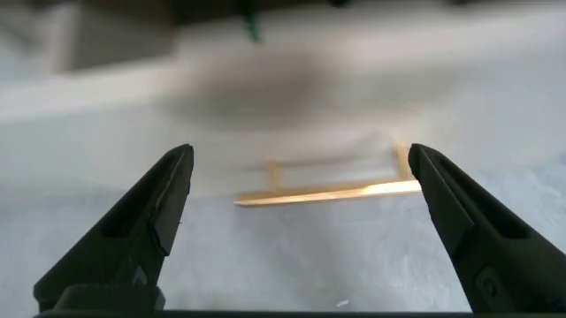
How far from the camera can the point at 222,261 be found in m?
0.678

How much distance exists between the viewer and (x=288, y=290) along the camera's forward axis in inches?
25.12

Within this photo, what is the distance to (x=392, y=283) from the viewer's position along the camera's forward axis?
593 millimetres

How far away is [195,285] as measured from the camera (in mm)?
675

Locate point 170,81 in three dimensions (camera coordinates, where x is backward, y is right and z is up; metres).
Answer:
(-0.196, -0.076, 0.053)

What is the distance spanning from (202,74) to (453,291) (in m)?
0.625

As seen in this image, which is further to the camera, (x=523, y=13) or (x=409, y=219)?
(x=409, y=219)

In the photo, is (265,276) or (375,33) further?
(265,276)

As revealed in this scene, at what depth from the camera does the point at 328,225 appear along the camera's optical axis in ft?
2.132

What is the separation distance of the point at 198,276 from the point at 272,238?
0.201m

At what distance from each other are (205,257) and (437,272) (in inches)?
19.62

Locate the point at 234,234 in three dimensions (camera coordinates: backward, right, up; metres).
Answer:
(-0.680, -0.111, -0.177)

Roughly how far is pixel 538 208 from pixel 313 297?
508mm

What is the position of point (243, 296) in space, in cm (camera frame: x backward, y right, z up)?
(-65.2, -8.7, -31.0)

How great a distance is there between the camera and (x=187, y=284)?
0.679 meters

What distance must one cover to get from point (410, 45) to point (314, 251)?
52.5cm

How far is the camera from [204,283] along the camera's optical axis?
673mm

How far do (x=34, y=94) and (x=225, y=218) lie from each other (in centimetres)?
51.3

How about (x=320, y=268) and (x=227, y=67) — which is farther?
(x=320, y=268)

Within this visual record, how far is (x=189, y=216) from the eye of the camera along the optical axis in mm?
714

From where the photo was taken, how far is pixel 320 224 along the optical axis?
654mm
